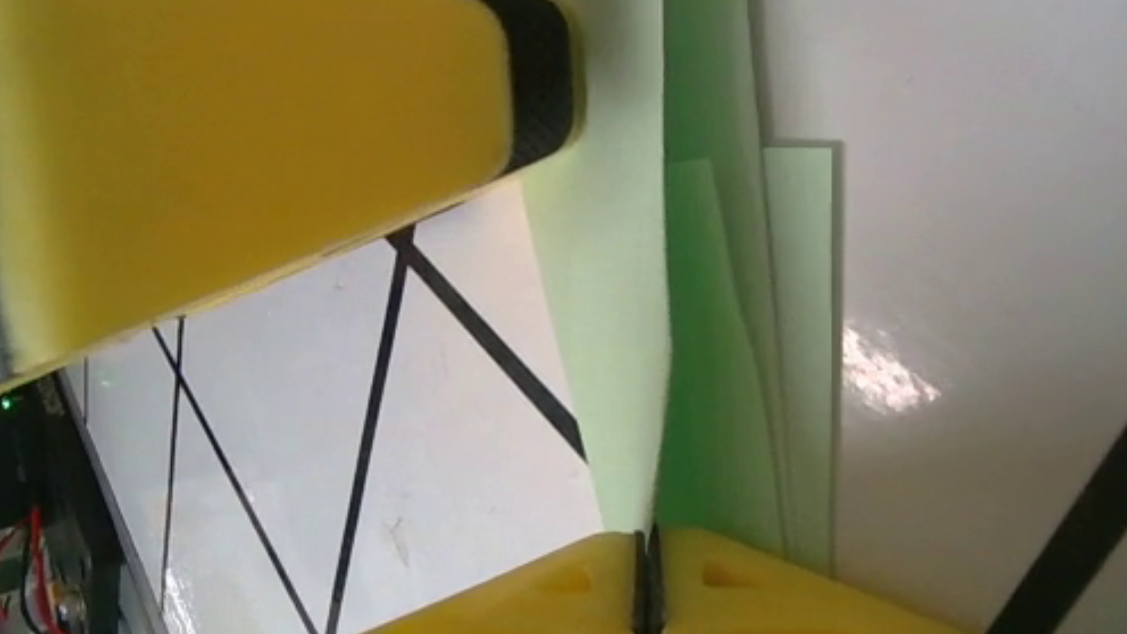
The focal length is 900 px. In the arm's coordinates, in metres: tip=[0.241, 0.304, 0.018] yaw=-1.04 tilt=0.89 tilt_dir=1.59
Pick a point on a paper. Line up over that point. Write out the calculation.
Paper: pixel (689, 148)
Going straight down, the gripper lands at: (710, 554)
Gap right in the image ≈ 0.004 m
Gap up in the image ≈ 0.044 m
Image right, in the arm's axes = (cos(yaw), sin(yaw)) = (cos(-1.04), sin(-1.04)) = (0.506, -0.862)
Image up, in the arm's axes = (-sin(yaw), cos(yaw)) = (0.862, 0.506)
Move = gap right * image right + gap up * image up = 0.004 * (0.506, -0.862) + 0.044 * (0.862, 0.506) = (0.040, 0.019) m
Target = tip + move = (0.241, 0.304) + (0.040, 0.019) = (0.281, 0.323) m
Distance to move = sqrt(0.040^2 + 0.019^2) = 0.044 m
Already lined up (within 0.02 m)? 0.044 >= 0.02, so no
